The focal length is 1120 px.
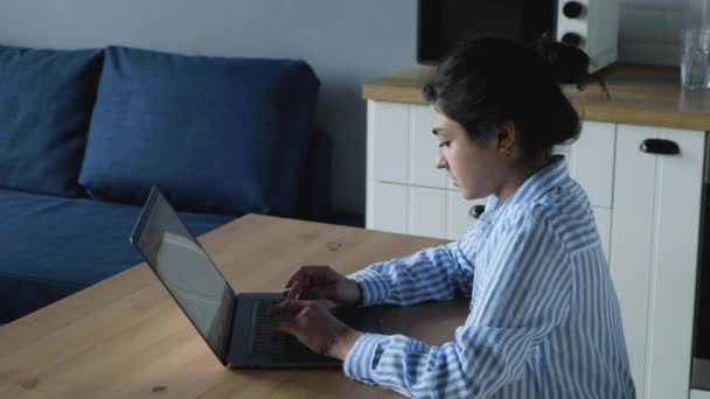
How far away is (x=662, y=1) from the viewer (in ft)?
10.3

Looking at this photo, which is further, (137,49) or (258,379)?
(137,49)

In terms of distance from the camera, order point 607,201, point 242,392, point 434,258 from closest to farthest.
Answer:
point 242,392
point 434,258
point 607,201

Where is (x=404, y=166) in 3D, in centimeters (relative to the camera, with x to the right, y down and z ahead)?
(13, -9, 301)

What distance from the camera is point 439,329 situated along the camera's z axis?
67.6 inches

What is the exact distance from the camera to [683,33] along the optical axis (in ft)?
9.80

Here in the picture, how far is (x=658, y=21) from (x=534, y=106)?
5.59ft

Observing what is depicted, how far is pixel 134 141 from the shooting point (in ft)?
11.4

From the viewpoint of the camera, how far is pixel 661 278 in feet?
9.04

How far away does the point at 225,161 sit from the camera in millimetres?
3352

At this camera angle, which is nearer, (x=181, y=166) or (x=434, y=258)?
(x=434, y=258)

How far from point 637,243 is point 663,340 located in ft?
0.84

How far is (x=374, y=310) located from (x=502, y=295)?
0.38 m

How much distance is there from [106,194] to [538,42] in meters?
2.08

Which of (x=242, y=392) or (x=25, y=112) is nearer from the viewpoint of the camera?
(x=242, y=392)

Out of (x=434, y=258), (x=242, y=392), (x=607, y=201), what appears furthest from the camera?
(x=607, y=201)

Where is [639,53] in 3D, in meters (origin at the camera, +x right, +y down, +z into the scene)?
(0.82, -0.42, 3.20)

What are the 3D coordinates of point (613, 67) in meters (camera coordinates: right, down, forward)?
(0.73, -0.38, 3.16)

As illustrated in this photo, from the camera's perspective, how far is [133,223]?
3307 mm

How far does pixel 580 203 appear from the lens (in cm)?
160

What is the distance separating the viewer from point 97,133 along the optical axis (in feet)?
11.6

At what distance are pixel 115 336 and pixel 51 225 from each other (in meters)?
1.67

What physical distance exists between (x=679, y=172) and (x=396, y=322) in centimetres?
119
